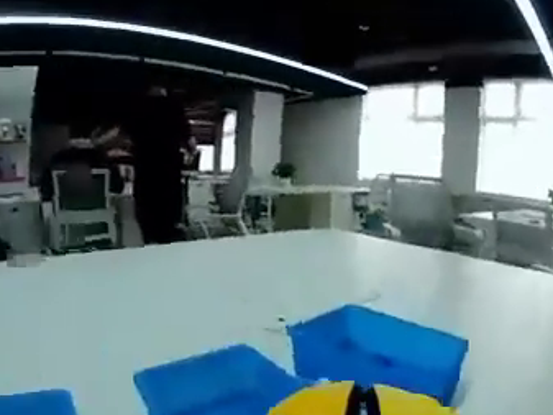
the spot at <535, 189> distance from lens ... 346.9 cm
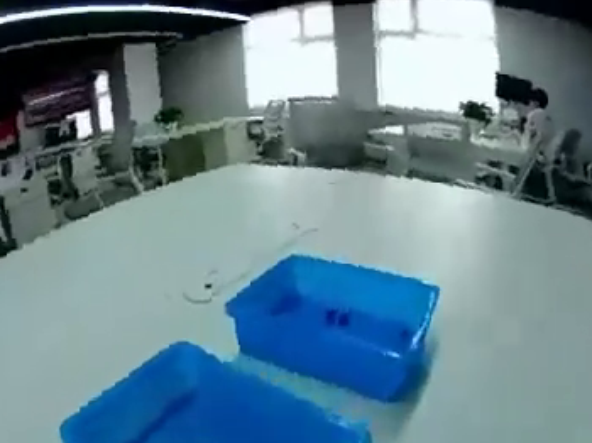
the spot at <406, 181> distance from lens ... 92.4 cm
